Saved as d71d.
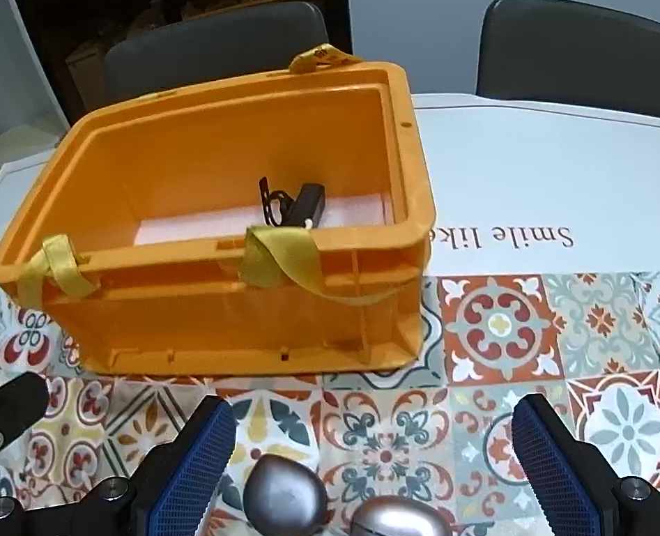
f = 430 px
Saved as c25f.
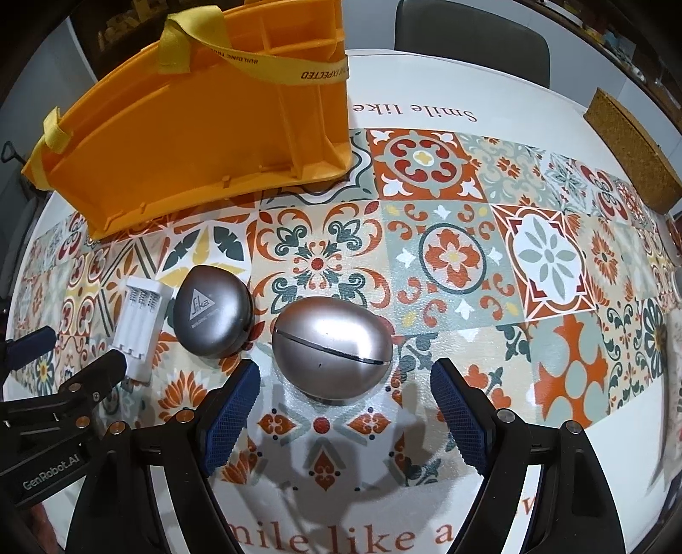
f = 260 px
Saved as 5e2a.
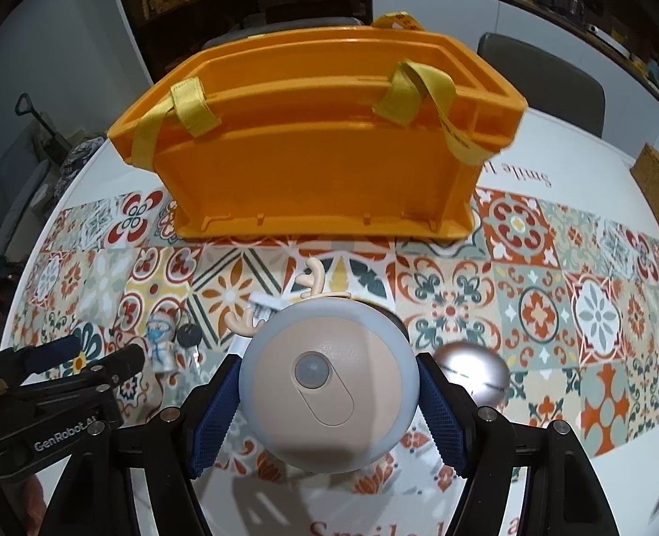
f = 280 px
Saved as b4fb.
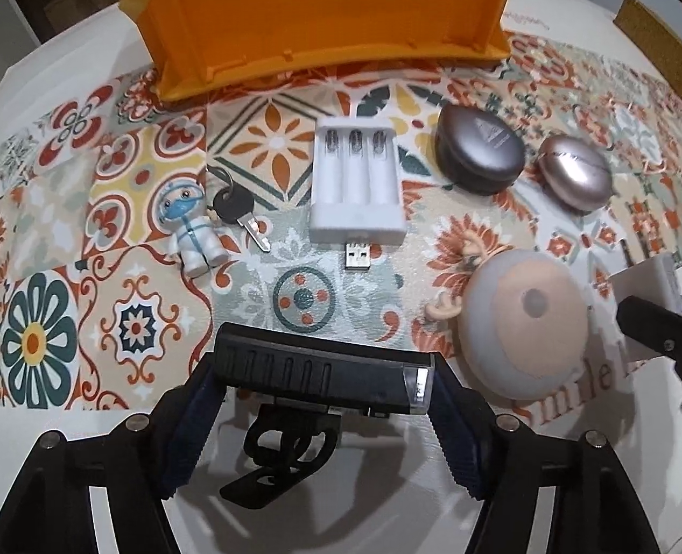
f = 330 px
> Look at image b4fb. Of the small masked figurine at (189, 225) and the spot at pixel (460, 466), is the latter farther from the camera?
no
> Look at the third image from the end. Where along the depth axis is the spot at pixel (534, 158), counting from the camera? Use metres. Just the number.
0.210
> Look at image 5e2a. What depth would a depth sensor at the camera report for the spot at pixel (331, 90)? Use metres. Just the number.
0.128
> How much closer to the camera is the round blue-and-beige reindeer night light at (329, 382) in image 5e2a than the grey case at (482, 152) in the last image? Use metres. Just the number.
0.070
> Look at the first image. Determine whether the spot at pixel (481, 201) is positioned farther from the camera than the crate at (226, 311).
yes
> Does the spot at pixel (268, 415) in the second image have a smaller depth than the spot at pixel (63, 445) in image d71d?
yes
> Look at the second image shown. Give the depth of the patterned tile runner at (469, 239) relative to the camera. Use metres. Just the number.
0.174
